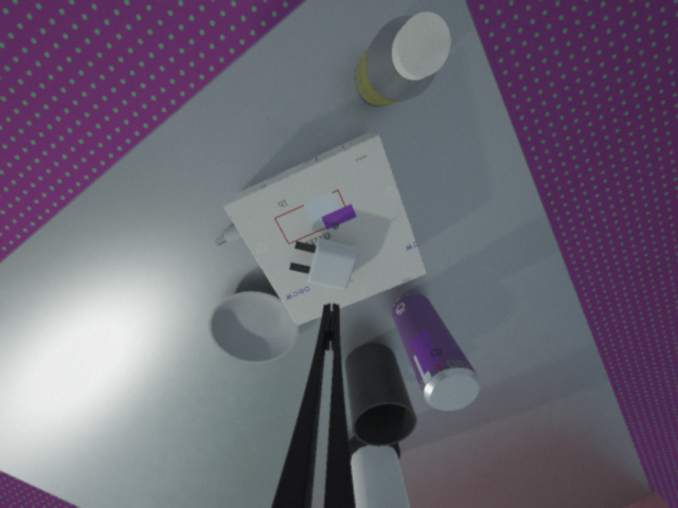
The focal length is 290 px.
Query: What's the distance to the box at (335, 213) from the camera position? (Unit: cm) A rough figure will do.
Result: 27 cm
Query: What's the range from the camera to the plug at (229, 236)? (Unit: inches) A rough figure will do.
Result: 12 in
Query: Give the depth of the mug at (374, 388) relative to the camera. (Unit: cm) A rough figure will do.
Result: 34 cm
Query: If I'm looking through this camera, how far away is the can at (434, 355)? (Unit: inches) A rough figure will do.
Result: 11 in
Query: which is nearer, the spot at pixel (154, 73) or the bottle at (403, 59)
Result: The bottle at (403, 59)
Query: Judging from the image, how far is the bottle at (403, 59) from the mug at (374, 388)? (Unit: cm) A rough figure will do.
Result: 32 cm
